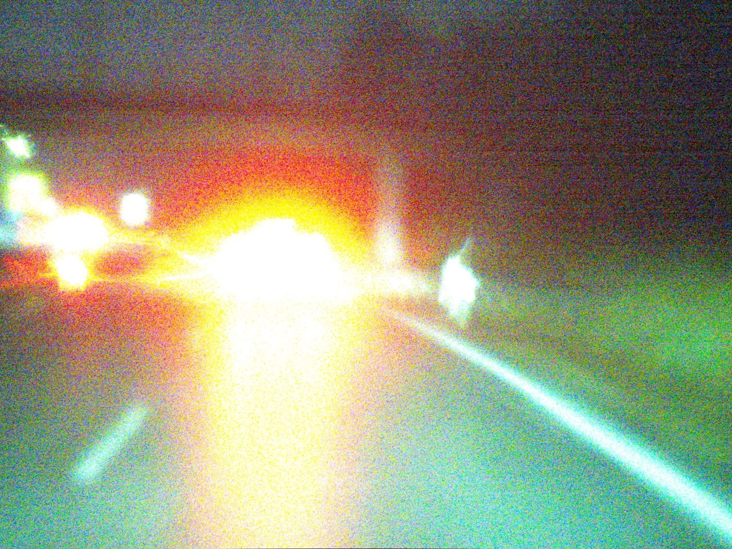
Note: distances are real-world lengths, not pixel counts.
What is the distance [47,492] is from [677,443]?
5261 millimetres

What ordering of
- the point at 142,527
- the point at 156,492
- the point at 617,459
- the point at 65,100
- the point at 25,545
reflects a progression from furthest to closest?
the point at 65,100
the point at 617,459
the point at 156,492
the point at 142,527
the point at 25,545

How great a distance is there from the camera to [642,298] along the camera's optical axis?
27.4 metres

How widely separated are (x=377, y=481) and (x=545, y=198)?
37.5 m

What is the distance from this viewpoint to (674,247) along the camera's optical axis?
33.4 m

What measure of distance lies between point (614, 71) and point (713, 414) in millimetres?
21590

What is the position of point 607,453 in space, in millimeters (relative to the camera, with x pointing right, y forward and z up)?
(1801, 11699, -1320)

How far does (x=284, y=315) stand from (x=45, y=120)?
20.4m

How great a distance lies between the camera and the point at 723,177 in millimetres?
30068

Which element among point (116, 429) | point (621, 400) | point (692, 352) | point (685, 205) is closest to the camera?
point (116, 429)

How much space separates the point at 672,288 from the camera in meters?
27.2

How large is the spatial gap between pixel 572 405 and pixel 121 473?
5.36m

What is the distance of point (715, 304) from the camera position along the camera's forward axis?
75.8ft

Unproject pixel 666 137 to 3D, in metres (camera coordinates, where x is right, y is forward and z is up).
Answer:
(6.43, 33.57, 2.91)

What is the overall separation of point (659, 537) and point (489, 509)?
3.52 feet

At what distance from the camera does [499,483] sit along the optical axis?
10.1 metres

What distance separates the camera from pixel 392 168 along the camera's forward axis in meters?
59.7

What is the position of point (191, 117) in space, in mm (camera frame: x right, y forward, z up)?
(-5601, 50043, 4979)

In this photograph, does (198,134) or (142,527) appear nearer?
(142,527)

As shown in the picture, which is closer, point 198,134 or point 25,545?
point 25,545

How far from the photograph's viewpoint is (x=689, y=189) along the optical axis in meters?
32.1

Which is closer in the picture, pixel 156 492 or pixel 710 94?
pixel 156 492

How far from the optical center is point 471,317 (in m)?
30.5
